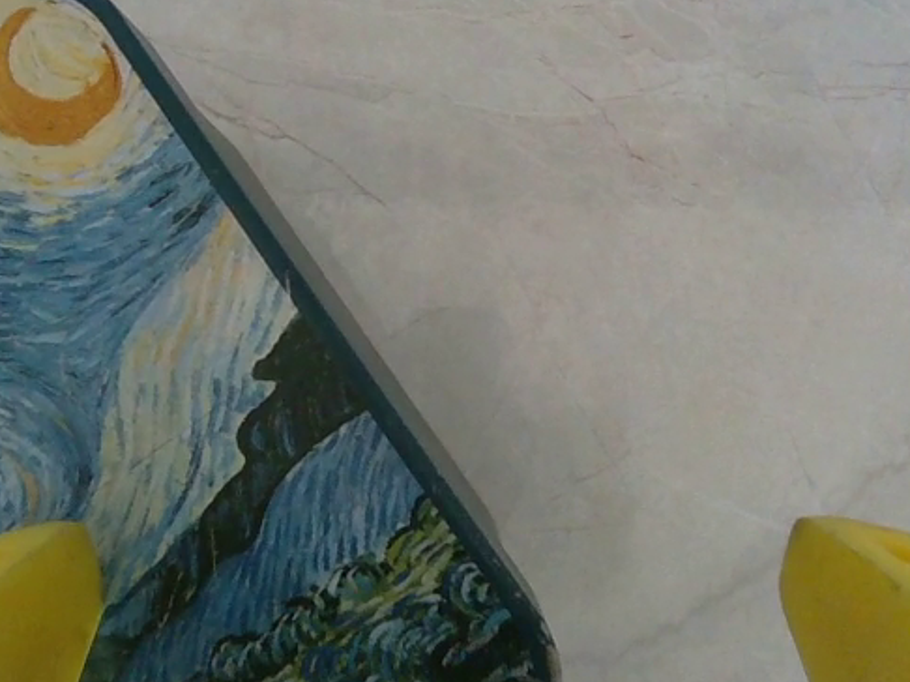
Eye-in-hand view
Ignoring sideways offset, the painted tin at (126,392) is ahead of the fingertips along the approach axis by 0.4in.
